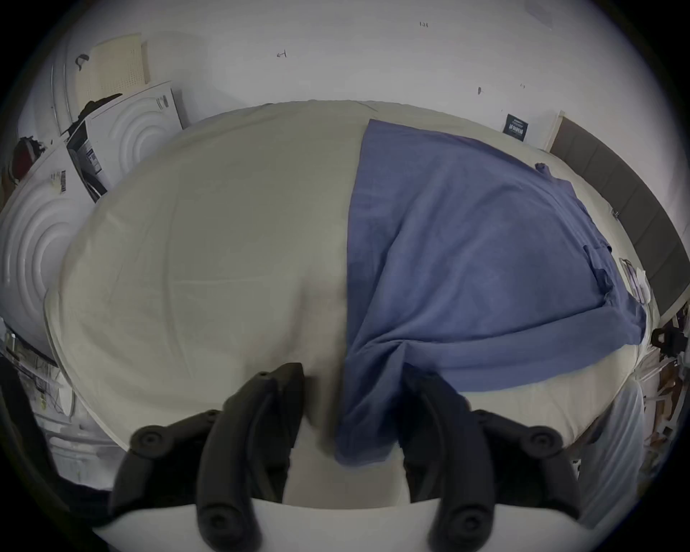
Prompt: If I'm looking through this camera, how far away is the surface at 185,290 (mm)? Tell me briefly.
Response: The surface at 185,290 sits 144 mm from the camera.

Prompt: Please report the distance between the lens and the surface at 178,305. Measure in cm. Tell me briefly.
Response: The surface at 178,305 has a depth from the camera of 13.6 cm.

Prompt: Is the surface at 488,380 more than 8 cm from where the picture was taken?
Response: Yep.

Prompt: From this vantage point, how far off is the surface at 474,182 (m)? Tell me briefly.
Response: The camera sees the surface at 474,182 at a depth of 0.230 m.

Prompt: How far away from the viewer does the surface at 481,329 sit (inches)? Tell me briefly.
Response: The estimated depth of the surface at 481,329 from the camera is 5.4 in.

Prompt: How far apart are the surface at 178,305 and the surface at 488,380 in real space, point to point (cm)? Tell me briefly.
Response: Measured point to point, the surface at 178,305 and the surface at 488,380 are 25.3 cm apart.

